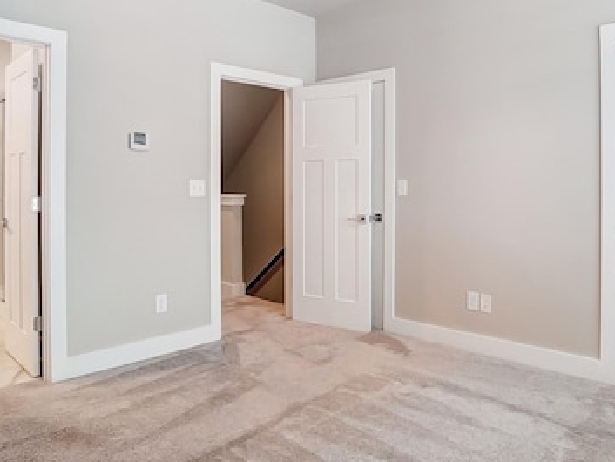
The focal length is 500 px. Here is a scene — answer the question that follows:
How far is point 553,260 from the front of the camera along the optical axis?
3120 mm

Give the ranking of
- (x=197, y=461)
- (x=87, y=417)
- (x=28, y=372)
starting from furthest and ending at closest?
(x=28, y=372) → (x=87, y=417) → (x=197, y=461)

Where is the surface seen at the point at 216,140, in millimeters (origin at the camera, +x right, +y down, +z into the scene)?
(-676, -699, 3804)

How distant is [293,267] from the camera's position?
453 centimetres

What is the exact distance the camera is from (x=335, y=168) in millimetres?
4157

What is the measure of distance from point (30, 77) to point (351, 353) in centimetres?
277

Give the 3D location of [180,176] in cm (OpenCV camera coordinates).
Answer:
(-91, -40, 367)

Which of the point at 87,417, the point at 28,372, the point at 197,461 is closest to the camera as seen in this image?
the point at 197,461

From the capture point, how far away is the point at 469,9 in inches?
132

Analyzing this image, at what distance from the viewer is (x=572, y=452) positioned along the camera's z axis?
87.4 inches

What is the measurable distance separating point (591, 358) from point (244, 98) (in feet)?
13.9

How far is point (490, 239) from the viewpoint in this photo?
11.2ft

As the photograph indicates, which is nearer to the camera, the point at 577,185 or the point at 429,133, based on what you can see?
the point at 577,185

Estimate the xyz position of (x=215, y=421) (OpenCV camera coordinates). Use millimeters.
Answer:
(-447, 930, 2629)

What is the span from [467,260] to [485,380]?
0.86 meters

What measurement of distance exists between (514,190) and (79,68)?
9.54 feet

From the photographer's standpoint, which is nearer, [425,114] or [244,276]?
[425,114]

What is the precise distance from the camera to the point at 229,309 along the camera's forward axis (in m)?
4.98

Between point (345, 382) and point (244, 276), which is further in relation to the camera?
point (244, 276)

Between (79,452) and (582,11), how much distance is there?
3.57m

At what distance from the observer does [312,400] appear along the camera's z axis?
2831 mm

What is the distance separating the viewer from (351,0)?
13.0 ft

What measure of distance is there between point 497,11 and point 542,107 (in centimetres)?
75
